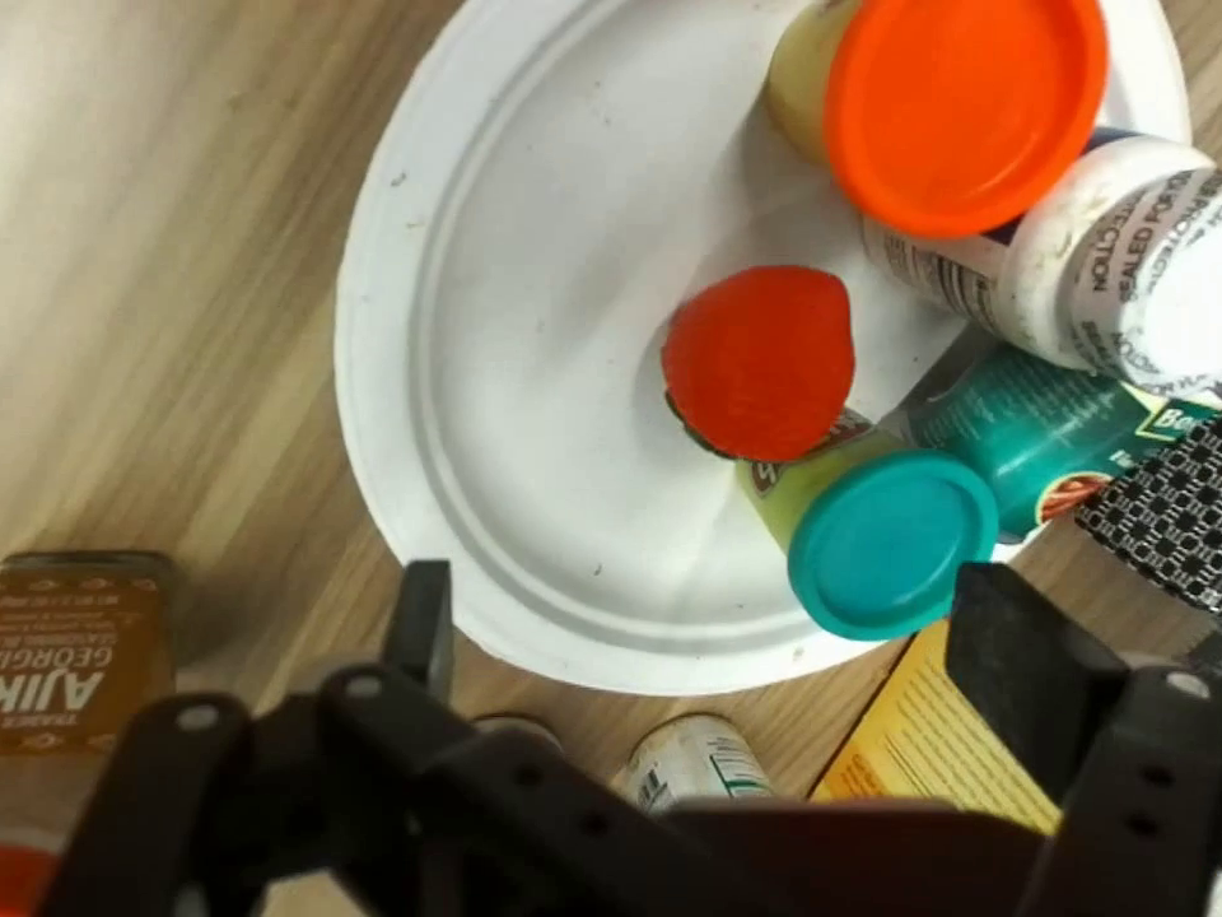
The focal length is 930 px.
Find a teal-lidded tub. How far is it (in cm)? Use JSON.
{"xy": [894, 543], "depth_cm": 21.7}
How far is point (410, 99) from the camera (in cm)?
18.2
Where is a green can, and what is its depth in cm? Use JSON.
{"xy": [1048, 427], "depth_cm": 22.1}
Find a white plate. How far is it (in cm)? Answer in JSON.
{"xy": [550, 371], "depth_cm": 23.6}
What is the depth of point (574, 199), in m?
0.216
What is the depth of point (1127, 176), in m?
0.169
